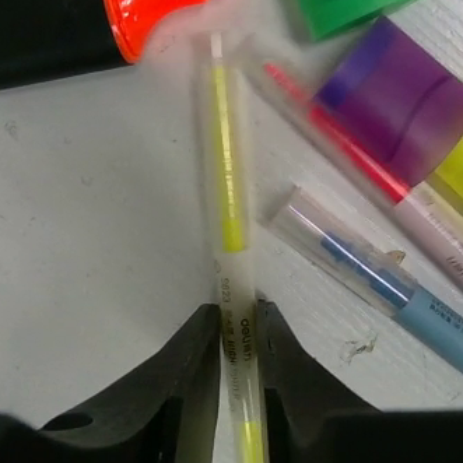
I'm about to grab the purple cap at (400, 102). How wide is it? -> 3.0 centimeters
